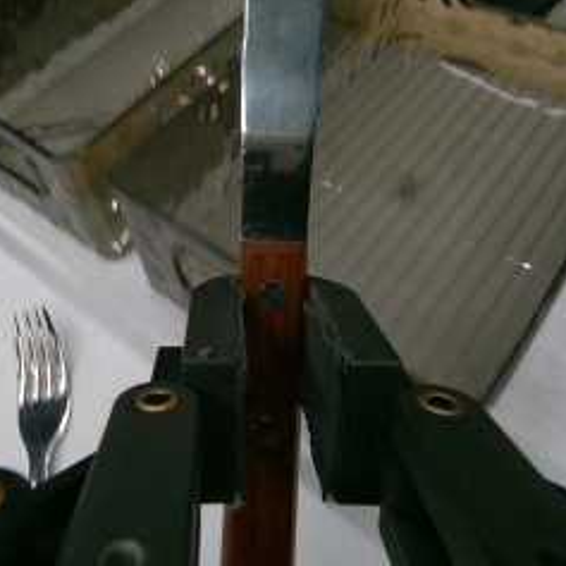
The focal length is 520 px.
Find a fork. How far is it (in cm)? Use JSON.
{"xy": [44, 380], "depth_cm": 24.2}
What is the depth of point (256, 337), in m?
0.092
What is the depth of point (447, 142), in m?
0.294
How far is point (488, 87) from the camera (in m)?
0.315
